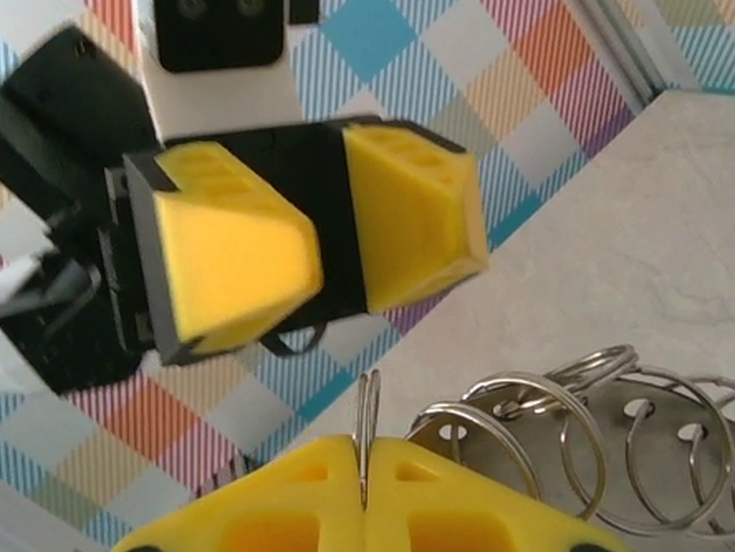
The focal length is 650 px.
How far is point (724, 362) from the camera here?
49.9 cm

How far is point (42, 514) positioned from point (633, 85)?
81.8cm

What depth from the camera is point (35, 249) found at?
72.1 cm

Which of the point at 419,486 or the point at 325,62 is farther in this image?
the point at 325,62

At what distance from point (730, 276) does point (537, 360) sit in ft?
0.601

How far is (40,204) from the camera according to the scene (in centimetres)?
27.3

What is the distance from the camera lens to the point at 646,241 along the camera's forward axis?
643 millimetres

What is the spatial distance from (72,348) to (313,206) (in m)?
0.151

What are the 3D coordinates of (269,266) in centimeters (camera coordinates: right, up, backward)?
(-2.0, 0.2, -13.4)

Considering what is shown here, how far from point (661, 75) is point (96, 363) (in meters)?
0.793

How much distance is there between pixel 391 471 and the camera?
82 millimetres

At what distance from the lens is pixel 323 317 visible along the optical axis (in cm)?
21.8

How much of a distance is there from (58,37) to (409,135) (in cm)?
15.1

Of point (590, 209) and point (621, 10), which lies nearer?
point (590, 209)

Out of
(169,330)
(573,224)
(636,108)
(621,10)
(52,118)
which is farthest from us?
(636,108)

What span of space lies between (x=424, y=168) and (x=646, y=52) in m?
0.776

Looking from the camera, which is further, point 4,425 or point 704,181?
point 4,425

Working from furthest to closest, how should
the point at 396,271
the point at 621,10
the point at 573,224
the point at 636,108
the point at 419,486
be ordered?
the point at 636,108
the point at 621,10
the point at 573,224
the point at 396,271
the point at 419,486

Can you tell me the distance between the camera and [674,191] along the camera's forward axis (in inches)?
26.26

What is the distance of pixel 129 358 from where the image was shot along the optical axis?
0.963ft

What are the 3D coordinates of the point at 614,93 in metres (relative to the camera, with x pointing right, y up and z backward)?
(0.331, 0.244, -0.860)

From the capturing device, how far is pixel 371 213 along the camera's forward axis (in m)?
0.192

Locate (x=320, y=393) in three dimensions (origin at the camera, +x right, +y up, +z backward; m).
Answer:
(-0.063, -0.156, -0.880)
